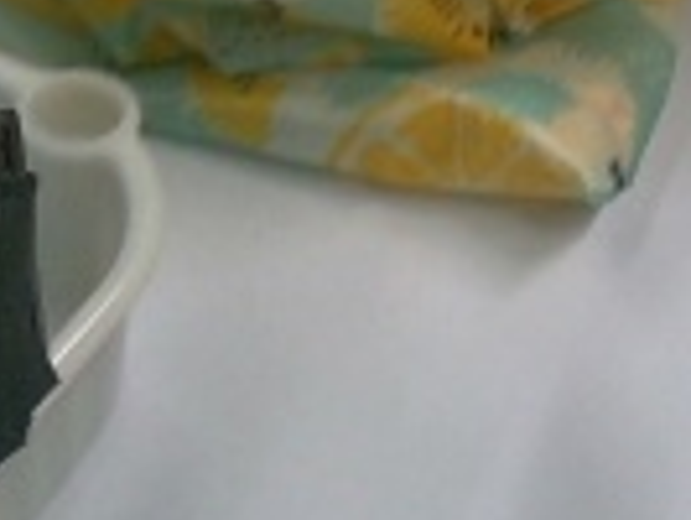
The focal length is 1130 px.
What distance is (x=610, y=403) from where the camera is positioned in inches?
7.39

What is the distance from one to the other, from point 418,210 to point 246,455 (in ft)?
0.19

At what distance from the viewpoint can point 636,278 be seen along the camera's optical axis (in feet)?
0.67

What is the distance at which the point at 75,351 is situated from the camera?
0.14m

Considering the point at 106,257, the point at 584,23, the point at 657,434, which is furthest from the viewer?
the point at 584,23

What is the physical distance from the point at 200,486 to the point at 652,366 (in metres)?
0.08

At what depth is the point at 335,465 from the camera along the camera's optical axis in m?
0.17

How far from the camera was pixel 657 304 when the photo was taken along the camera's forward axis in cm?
20.2

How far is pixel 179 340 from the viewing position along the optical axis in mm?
184

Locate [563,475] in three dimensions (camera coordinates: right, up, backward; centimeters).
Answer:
(3.4, -3.3, -17.8)

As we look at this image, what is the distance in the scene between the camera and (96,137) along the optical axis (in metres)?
0.16

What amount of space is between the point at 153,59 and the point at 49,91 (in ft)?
0.16

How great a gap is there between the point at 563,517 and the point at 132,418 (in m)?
0.07

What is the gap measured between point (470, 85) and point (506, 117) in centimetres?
1.0

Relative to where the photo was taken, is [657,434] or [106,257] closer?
[106,257]

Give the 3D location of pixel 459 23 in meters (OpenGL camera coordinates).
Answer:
(0.021, 0.043, -0.202)

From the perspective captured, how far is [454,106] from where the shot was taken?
196 millimetres

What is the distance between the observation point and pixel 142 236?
0.15m

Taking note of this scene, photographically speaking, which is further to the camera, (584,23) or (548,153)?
(584,23)

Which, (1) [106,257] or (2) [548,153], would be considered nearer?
(1) [106,257]

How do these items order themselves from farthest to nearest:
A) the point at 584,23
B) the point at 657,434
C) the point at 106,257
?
the point at 584,23 > the point at 657,434 > the point at 106,257

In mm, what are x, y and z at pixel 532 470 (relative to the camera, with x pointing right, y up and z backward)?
(30, -32, -178)

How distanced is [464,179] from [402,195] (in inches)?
0.56
